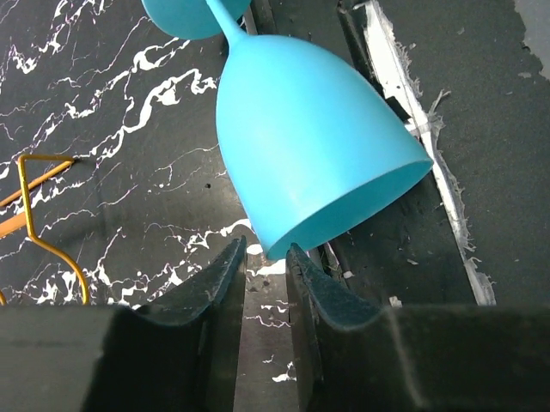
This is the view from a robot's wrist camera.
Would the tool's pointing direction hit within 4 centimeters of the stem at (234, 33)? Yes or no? no
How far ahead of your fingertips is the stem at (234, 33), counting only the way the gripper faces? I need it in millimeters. approx. 91 millimeters
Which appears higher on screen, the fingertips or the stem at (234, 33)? the stem at (234, 33)
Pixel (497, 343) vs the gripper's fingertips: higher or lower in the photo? lower
